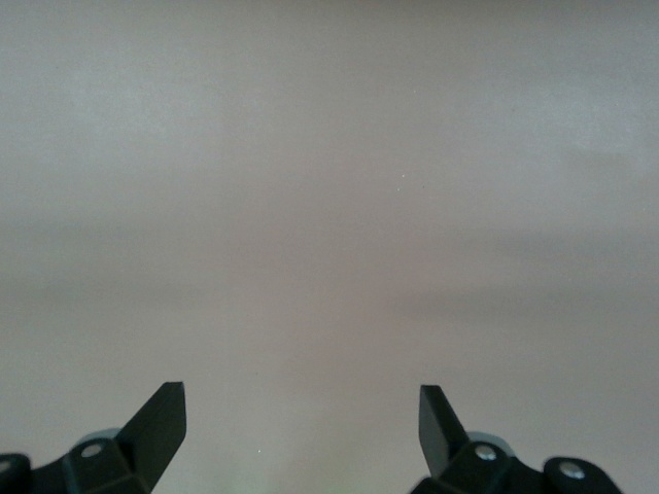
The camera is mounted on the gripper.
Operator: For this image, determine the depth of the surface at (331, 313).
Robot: 58.6 cm
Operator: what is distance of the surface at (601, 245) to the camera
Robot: 55.4 cm
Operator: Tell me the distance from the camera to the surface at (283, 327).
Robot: 59.2 cm
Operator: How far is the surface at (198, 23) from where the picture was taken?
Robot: 50.4 cm
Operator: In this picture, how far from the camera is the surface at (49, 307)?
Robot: 59.3 cm
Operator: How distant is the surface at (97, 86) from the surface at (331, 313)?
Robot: 44.3 cm
